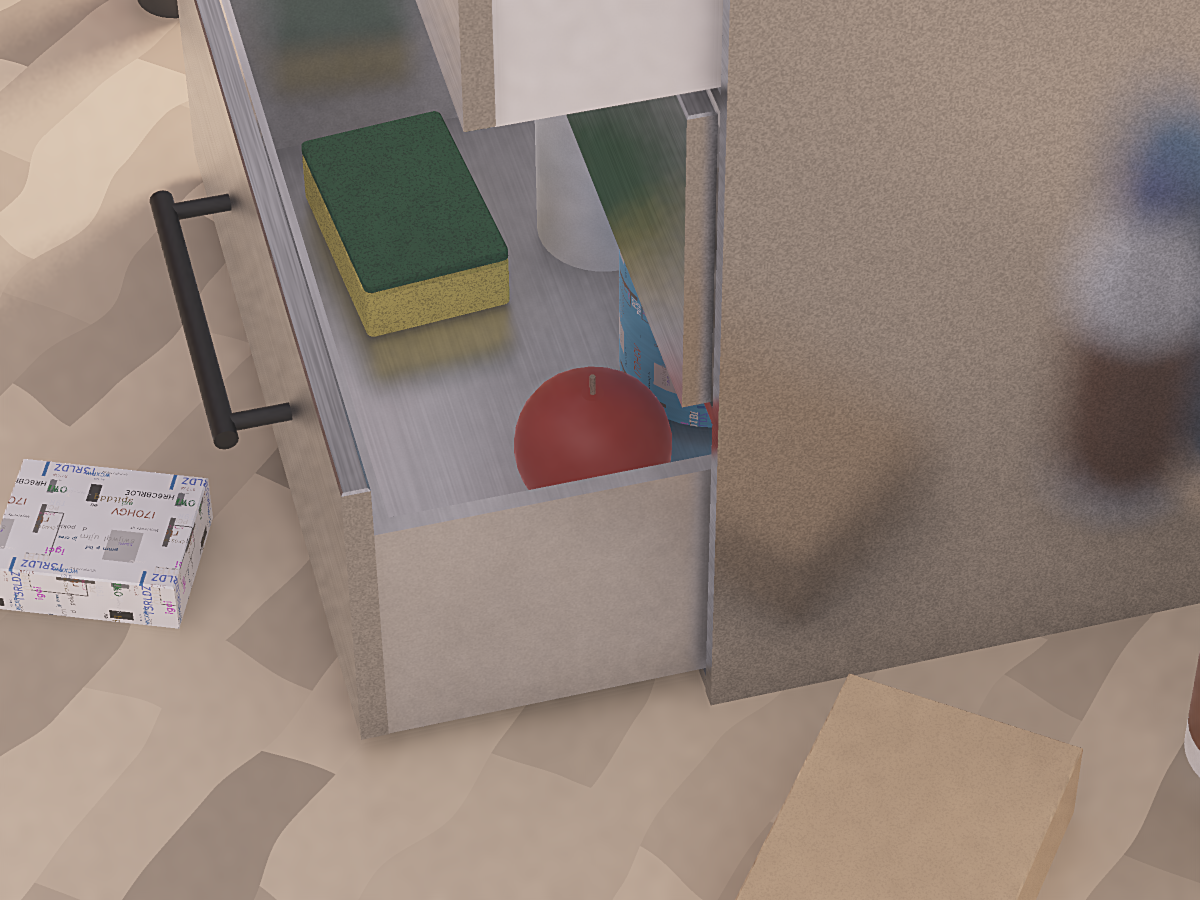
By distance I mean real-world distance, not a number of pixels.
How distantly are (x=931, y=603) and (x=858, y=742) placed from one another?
0.09 metres

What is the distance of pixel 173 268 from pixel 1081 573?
0.42m

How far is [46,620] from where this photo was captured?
1585 millimetres

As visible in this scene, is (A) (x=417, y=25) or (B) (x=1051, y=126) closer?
(B) (x=1051, y=126)

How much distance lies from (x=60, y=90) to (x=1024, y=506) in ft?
1.95

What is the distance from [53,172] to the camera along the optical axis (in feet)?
5.87

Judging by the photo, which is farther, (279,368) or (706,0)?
(279,368)

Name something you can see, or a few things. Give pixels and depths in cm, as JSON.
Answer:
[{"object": "sponge", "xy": [405, 223], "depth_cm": 169.5}]

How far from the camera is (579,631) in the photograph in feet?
4.97

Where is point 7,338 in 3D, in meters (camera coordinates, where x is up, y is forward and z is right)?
(0.053, 1.708, -0.281)

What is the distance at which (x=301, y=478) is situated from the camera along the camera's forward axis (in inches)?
61.51

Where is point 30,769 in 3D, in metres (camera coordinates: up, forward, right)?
(-0.136, 1.527, -0.242)

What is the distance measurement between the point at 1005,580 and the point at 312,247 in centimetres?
39.8

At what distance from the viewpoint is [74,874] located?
148.8 centimetres

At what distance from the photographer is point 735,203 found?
4.400 ft

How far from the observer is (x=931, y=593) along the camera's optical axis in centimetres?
153.5

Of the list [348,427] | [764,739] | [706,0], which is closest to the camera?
[706,0]

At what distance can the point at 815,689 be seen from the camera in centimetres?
155.5
